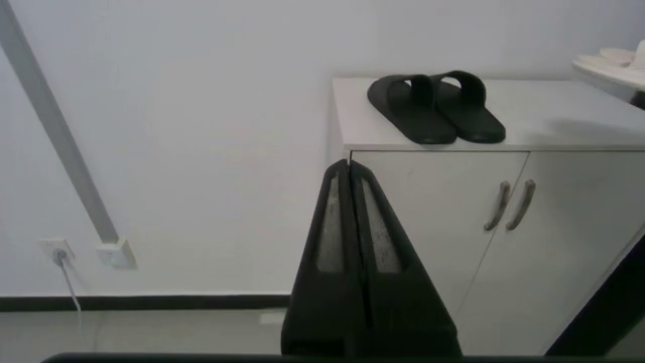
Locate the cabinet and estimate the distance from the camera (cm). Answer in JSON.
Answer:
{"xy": [423, 222], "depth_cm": 48.2}

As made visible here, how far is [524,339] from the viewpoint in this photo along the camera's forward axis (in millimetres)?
706

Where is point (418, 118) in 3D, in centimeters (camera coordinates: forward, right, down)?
(43.9, 13.3, -9.1)

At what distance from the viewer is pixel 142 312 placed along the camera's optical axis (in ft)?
3.25

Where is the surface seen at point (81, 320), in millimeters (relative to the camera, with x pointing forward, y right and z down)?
(968, -717, 404)

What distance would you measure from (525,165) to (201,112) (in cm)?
57.9

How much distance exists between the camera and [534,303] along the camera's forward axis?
0.62 metres

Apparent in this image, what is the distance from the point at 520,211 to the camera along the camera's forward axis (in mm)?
474

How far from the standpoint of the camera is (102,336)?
939mm

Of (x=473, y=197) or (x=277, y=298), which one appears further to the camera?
(x=277, y=298)

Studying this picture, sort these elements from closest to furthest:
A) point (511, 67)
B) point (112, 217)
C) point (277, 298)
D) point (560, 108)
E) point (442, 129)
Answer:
point (442, 129), point (560, 108), point (511, 67), point (112, 217), point (277, 298)

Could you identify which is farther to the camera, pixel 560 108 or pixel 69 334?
pixel 69 334

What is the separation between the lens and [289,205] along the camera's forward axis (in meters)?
0.80

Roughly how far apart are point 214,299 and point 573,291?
2.928 feet

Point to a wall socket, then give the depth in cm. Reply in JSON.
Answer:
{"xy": [52, 246], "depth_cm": 84.4}

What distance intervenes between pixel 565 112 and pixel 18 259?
51.00 inches

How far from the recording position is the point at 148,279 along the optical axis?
3.062 ft

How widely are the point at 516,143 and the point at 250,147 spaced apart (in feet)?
1.64

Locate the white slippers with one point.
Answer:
[617,57]

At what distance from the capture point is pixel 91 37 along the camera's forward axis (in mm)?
578
